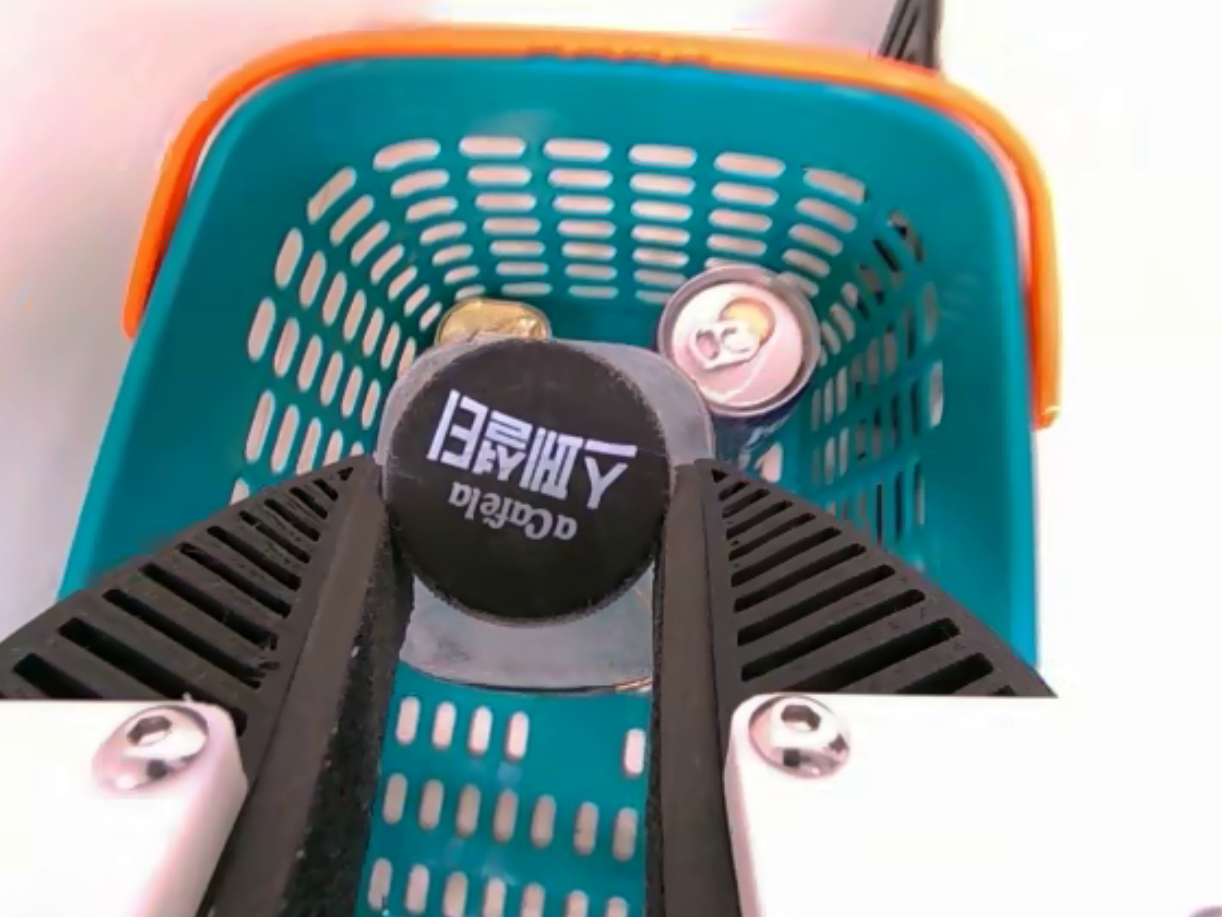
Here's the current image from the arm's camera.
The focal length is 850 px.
Considering only the image's vertical axis, the way the teal basket @ (376,191) lies from the black cap @ (526,479) is up.
the teal basket @ (376,191) is the destination; in depth from the camera, the black cap @ (526,479) goes farther
Centring the teal basket @ (376,191) horizontally in the photo means moving it to the right.
